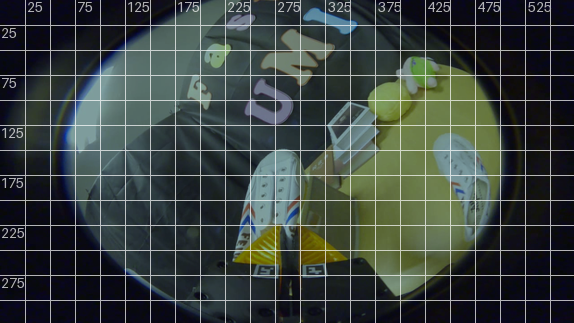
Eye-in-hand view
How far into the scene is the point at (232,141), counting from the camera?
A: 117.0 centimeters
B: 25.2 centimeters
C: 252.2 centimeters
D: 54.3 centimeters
A
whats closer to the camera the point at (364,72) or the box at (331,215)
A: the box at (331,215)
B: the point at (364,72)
A
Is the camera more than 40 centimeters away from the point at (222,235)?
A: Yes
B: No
A
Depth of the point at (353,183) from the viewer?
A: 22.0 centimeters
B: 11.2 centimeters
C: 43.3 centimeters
C
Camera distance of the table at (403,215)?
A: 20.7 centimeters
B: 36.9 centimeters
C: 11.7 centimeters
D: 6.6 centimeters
A
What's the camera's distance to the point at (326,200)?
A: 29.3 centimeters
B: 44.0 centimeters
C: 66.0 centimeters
A
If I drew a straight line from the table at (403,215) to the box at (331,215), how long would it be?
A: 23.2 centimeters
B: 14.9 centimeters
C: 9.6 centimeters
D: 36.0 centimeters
B
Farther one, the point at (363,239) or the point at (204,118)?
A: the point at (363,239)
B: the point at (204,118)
B
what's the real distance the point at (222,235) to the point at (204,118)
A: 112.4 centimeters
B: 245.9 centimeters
A
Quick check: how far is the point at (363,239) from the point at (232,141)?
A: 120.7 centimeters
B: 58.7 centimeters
A
